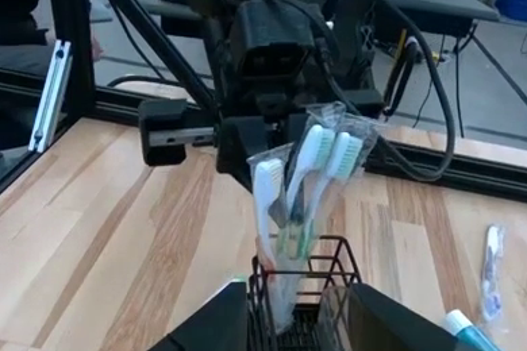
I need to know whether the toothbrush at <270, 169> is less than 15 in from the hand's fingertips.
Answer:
Yes.
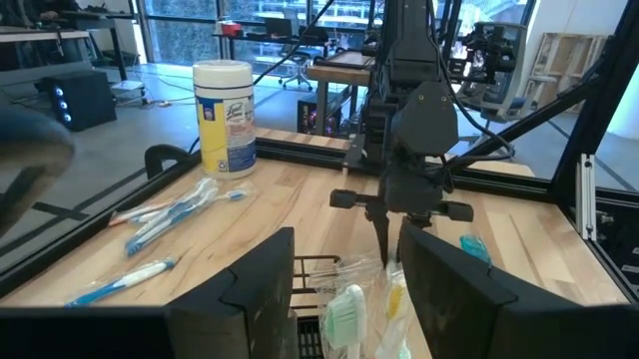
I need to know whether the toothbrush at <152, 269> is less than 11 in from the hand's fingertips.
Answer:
No.
